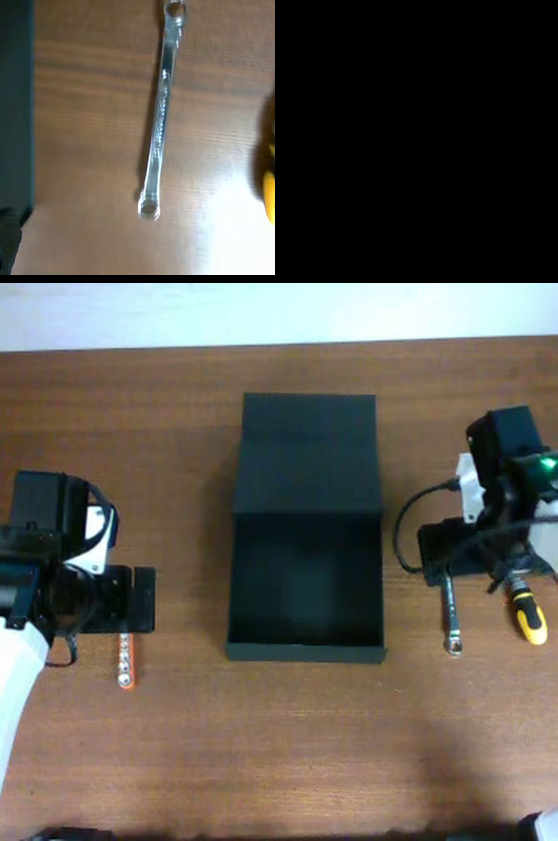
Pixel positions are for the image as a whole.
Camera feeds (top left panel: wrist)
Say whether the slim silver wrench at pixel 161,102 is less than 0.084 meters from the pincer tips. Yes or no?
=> No
